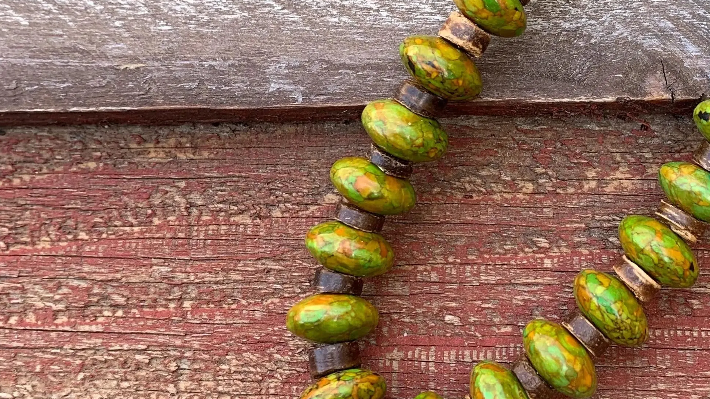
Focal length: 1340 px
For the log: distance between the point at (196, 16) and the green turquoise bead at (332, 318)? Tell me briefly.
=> I'd say 5.9 cm.
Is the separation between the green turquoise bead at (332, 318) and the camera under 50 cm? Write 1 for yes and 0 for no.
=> 1
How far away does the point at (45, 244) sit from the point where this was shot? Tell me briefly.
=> The point at (45, 244) sits about 25.1 cm away.
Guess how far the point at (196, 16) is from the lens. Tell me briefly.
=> Estimated at 23.6 cm.
